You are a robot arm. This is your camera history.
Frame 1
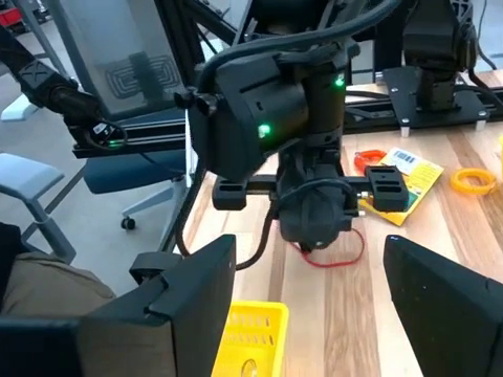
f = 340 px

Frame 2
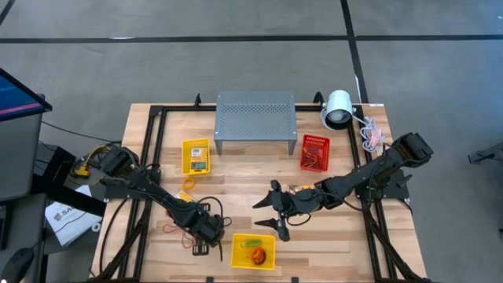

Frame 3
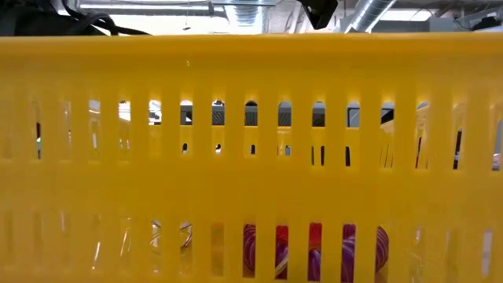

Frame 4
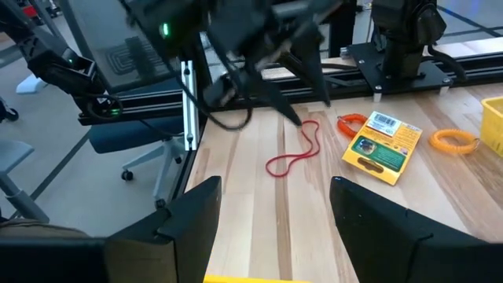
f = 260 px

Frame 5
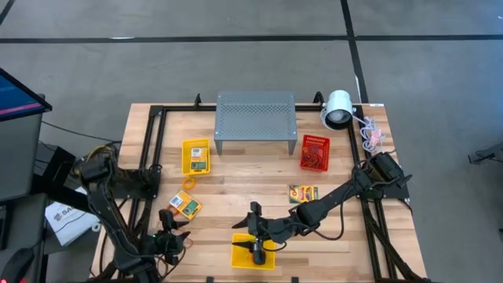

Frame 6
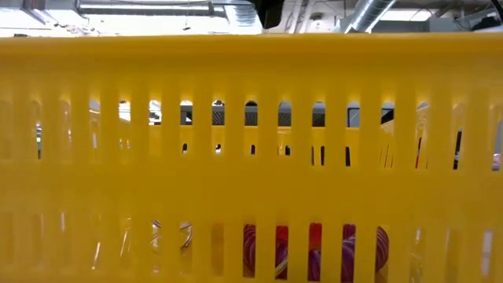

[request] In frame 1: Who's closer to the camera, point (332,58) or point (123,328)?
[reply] Point (123,328) is closer to the camera.
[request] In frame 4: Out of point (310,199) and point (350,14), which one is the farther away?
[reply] Point (350,14) is the farther one.
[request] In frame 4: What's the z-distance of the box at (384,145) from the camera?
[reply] Somewhere near 34.0 centimeters.
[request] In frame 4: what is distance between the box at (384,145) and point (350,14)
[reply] roughly 58.9 centimeters
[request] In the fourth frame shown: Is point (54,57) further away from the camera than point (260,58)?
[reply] Yep.
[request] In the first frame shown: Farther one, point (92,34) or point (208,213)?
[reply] Point (92,34), it's more distant.
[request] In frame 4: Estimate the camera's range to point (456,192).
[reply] It's about 28.8 centimeters away.
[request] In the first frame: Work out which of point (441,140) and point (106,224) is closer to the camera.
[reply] Point (441,140) is the nearer one.
